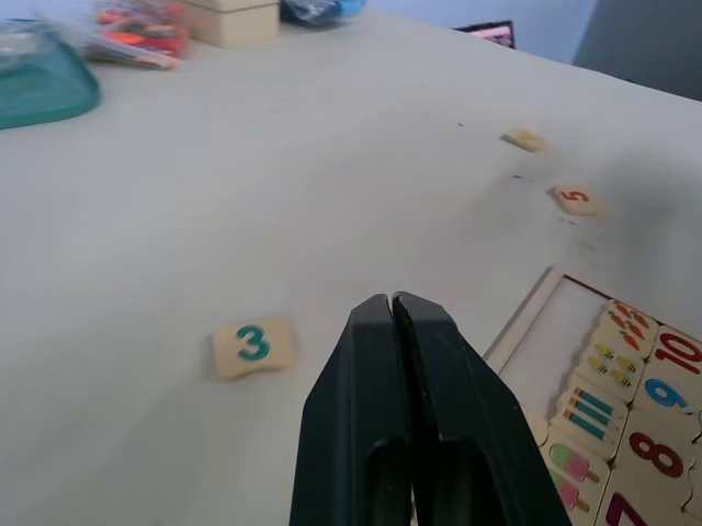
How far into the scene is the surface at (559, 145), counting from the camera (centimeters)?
43.0 cm.

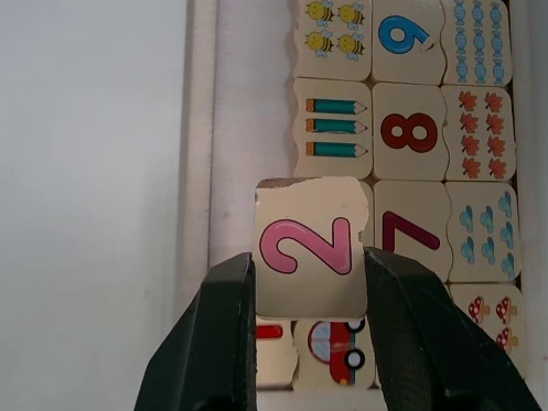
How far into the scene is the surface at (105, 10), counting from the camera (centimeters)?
15.3 cm.

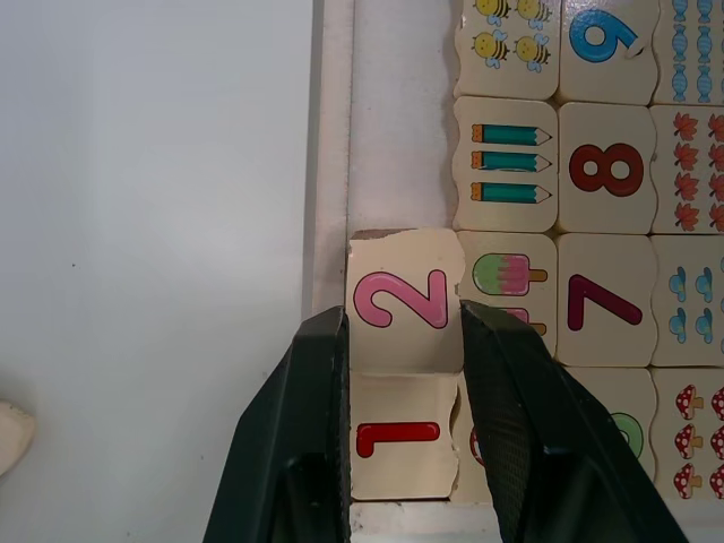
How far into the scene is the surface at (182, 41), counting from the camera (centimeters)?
11.7 cm.

